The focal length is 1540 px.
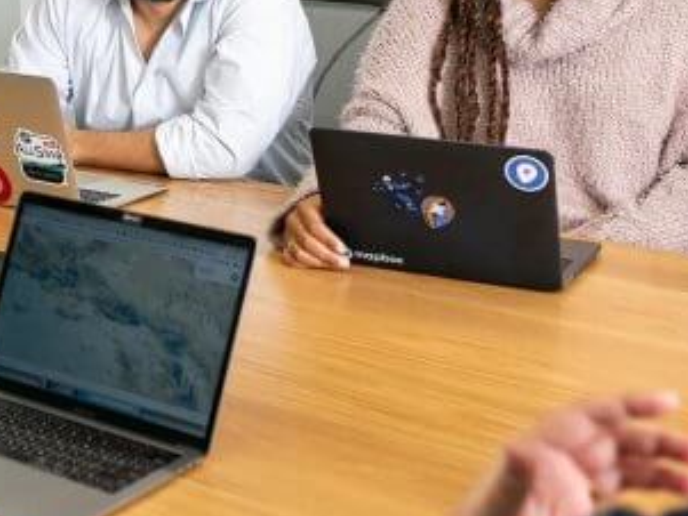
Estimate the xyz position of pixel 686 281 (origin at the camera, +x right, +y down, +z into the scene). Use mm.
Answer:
(452, 31, 2127)

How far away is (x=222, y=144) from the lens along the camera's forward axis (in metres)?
2.84

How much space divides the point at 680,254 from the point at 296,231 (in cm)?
55

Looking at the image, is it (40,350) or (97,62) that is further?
(97,62)

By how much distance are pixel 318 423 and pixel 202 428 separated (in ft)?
0.52

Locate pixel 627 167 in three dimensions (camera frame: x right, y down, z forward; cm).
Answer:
(47, -15, 266)

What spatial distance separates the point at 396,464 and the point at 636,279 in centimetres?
72

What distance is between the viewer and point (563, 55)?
2.68 m

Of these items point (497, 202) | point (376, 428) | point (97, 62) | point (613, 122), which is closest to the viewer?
point (376, 428)

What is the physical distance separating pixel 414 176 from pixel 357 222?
122mm

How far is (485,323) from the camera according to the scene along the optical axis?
6.37 feet

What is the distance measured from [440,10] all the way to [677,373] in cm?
119

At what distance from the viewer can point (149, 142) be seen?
279cm

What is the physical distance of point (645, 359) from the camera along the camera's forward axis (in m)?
1.83

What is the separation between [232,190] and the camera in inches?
105

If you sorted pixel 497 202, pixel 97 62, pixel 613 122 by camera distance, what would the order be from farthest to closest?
pixel 97 62, pixel 613 122, pixel 497 202

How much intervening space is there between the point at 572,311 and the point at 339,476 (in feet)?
1.98

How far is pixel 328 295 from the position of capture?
6.70 feet

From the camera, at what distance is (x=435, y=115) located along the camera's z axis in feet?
9.06

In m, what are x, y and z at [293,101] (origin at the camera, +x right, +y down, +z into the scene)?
(-0.10, -0.32, 3.14)

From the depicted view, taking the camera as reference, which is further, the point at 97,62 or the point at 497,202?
the point at 97,62

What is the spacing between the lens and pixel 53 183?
2410 mm

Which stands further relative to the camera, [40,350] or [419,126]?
[419,126]
